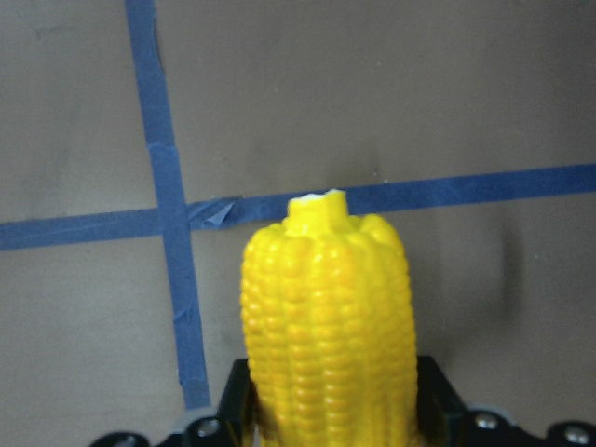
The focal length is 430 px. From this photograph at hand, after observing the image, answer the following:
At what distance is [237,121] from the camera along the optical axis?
15.1 cm

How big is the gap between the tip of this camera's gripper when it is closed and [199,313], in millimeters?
55

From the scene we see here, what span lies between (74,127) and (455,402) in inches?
6.02

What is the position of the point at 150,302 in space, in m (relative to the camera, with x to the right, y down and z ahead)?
(-0.055, 0.029, 0.161)

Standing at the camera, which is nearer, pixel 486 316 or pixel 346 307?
pixel 346 307

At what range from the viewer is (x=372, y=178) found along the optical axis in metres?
0.152

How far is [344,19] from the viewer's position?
0.145m

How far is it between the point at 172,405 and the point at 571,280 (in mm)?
156

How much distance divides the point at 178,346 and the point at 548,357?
0.454ft

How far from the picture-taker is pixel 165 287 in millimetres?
160

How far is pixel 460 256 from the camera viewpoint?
0.509 ft

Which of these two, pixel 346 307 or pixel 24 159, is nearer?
pixel 346 307

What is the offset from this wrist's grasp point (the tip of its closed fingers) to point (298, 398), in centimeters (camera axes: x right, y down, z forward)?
(-1.2, -1.1, -4.3)

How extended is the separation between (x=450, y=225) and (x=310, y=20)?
0.281ft

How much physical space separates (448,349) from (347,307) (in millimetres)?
69

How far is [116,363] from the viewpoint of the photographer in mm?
165

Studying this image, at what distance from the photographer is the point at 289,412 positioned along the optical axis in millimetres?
119

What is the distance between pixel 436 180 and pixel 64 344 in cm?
15.1

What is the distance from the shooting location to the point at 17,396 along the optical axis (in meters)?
0.168

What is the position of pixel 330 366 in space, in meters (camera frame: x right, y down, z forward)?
(0.008, 0.037, 0.113)

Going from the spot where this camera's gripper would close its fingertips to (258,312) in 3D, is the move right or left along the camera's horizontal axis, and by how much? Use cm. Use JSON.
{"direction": "left", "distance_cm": 2.3}

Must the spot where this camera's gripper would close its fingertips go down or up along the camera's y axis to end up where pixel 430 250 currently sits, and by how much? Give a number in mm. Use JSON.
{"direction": "up", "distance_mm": 49}

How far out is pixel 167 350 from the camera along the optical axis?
0.164 meters

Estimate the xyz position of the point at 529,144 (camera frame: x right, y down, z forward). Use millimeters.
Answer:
(80, -28, 149)
